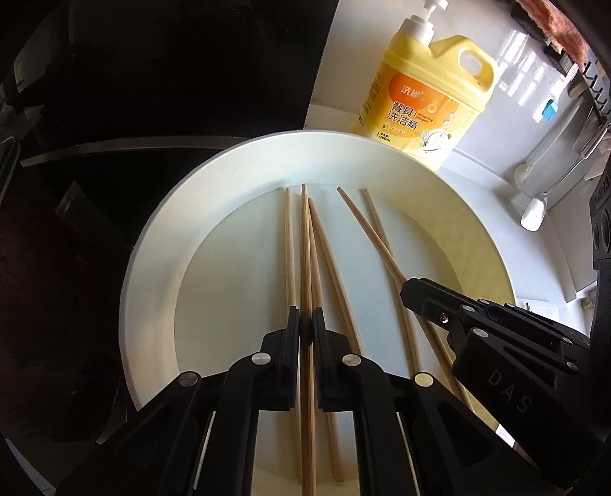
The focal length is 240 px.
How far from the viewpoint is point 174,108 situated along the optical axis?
0.20m

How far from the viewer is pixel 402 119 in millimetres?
213

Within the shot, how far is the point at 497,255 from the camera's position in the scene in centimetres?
16.4

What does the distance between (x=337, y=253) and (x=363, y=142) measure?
10.1 cm

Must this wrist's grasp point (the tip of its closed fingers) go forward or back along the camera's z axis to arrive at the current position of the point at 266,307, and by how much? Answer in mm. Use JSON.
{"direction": "forward", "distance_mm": 28}

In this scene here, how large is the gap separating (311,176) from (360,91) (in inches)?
7.11

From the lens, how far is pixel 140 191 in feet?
0.68

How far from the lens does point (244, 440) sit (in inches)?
1.74

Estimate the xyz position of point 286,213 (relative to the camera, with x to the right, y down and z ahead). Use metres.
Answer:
(-0.016, -0.035, 0.193)

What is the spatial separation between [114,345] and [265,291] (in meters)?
0.11

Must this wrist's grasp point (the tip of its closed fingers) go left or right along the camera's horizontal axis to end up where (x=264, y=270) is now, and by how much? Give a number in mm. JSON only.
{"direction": "left", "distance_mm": 30}

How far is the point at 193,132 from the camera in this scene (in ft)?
0.79

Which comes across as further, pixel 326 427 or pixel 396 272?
pixel 396 272

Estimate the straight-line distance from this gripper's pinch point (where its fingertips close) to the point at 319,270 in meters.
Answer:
0.05

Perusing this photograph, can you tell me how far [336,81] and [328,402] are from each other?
344 millimetres

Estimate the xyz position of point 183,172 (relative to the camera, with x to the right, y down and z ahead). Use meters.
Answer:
(-0.139, -0.095, 0.229)

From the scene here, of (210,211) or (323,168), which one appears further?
(323,168)

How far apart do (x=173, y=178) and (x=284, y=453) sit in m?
0.28

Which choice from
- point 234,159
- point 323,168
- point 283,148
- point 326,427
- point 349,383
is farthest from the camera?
point 323,168

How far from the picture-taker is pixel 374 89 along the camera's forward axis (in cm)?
20.4

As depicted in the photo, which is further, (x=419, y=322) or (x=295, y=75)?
(x=295, y=75)

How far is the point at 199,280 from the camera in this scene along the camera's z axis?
0.16m

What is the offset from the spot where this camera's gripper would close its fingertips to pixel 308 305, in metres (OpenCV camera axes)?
(0.002, -0.002, 0.023)

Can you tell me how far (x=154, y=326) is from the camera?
111 mm

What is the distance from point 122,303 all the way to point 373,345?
16.4cm

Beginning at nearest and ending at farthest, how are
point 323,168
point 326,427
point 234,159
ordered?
1. point 326,427
2. point 234,159
3. point 323,168

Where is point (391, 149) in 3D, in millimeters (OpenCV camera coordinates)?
(78, -96, 187)
